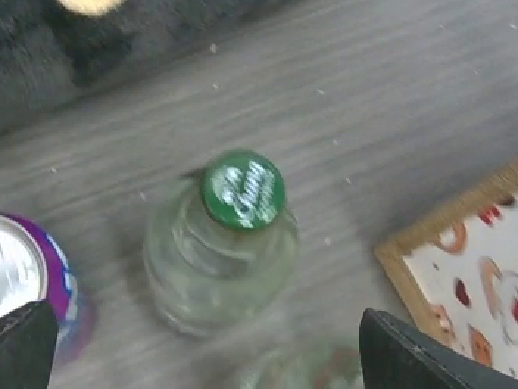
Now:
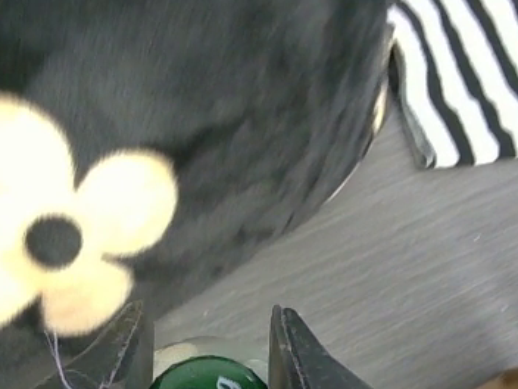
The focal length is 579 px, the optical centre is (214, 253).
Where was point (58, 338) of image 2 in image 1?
[60, 8]
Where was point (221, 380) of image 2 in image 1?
moved
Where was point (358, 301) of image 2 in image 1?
[384, 82]
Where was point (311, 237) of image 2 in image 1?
[333, 14]
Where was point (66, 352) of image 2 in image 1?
[69, 46]
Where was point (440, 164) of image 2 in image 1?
out of view
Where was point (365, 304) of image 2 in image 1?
[391, 86]
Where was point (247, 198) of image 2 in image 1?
out of view
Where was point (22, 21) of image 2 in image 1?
out of view
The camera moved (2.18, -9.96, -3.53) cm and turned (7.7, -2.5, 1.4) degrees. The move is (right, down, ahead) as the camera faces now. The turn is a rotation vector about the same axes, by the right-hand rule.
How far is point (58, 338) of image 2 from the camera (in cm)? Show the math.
Match in image 1: (60, 8)
Lens distortion: small
Corrected for the turn = (60, 8) rotated by (-7.7, 2.5, -1.4) degrees = (88, 101)
Disparity in y = 101 - 338 = -237 px
Pixels from centre = 101 - 253 = -152 px
Depth = (focal length × move down - pixels from centre × move ahead) / disparity = (579 × (-9.96) - (-152) × (-3.53)) / (-237) = (-5766.84 - 536.56) / (-237) = -6303.4 / (-237) = 26.6 cm
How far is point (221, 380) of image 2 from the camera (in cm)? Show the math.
Match in image 1: it moved, so can't triangulate
Estimated depth ≈ 10.9 cm
